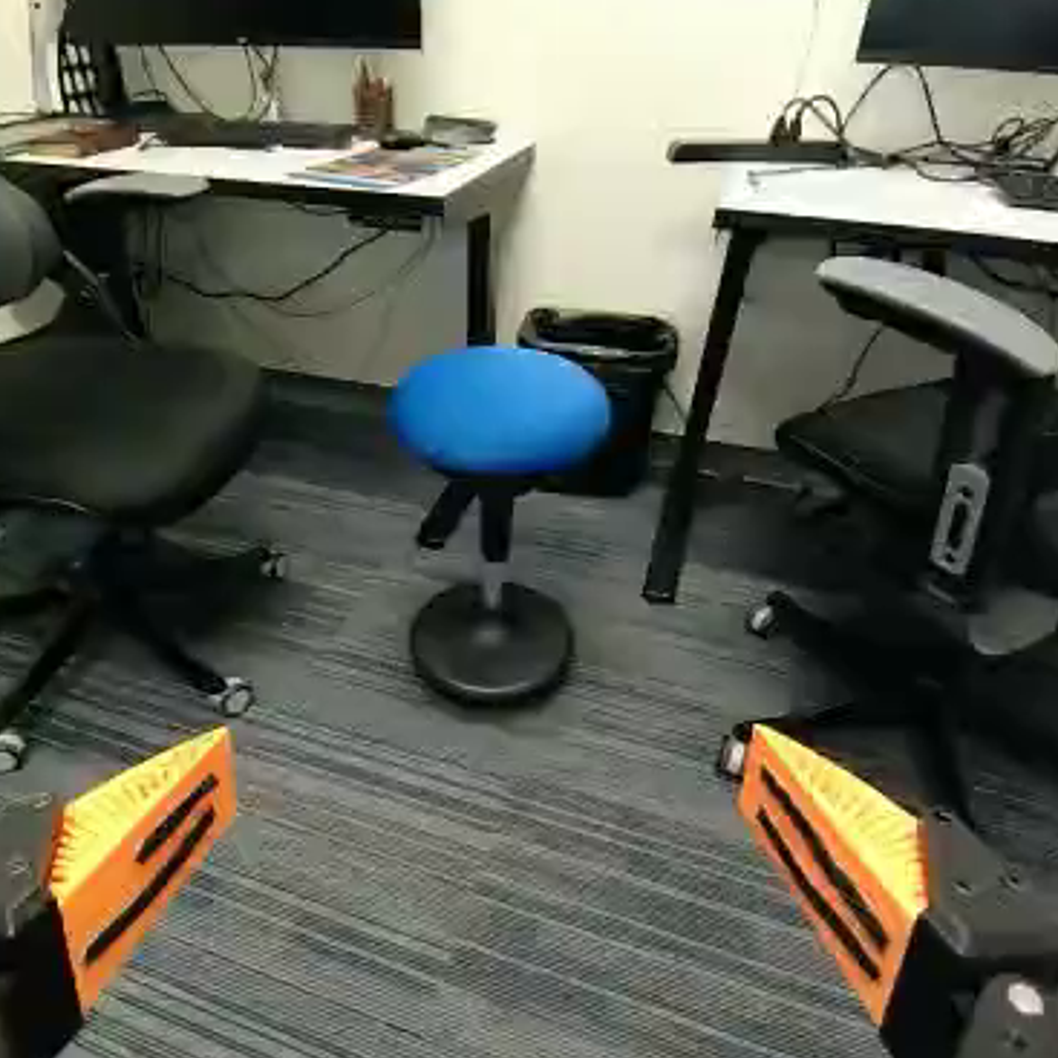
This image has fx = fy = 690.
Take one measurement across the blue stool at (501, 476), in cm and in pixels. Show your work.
Real span ≈ 58.5 cm
Endpoints: (501, 350), (501, 704)
Apparent span = 704 − 350 = 354 px
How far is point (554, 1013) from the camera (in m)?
0.887
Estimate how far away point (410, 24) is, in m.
1.318
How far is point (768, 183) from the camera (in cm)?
115.9
